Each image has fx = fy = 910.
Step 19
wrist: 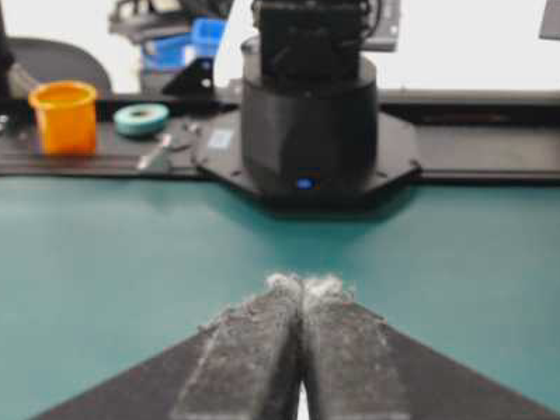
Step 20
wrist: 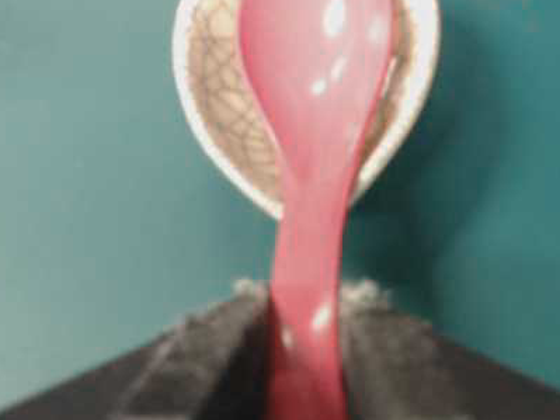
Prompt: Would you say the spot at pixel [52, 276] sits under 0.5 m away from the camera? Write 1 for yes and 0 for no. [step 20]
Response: 1

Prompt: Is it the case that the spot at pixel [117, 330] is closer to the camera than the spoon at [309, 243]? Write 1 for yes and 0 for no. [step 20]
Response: 0

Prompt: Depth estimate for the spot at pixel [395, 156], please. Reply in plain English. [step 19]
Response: That's 0.822 m.

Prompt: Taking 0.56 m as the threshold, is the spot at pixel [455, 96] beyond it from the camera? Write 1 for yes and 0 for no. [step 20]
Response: 0

